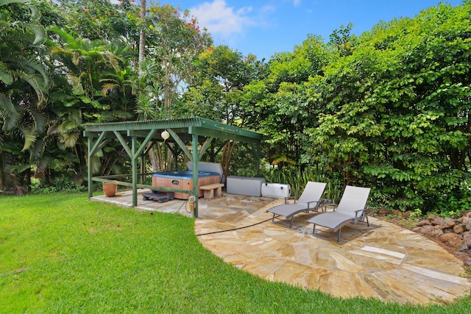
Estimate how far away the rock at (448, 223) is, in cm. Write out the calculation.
Edge pixels: (441, 223), (455, 223)
Physical size ≈ 30.8 cm
Size in pixels = 455 - 441 = 14 px
Focal length ≈ 220 px
Distance from the camera = focal length × physical size / size in pixels = 220 × 30.8 / 14 = 484.0 cm
